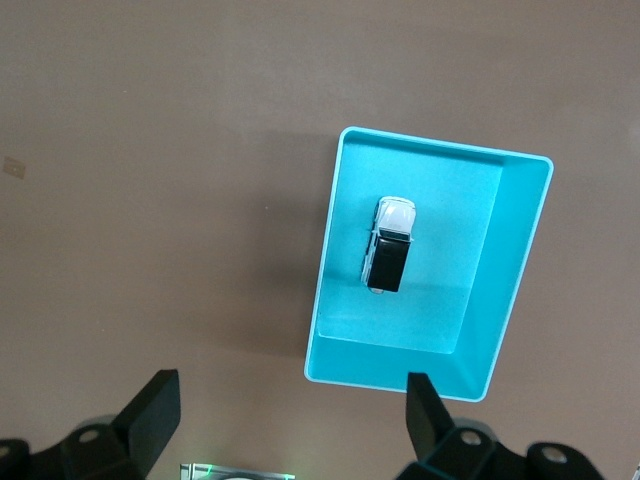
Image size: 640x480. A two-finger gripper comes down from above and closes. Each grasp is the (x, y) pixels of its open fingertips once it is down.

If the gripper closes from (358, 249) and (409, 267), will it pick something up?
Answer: Yes

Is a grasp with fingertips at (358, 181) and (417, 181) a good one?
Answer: No

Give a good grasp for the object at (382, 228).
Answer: [[366, 238], [413, 244]]

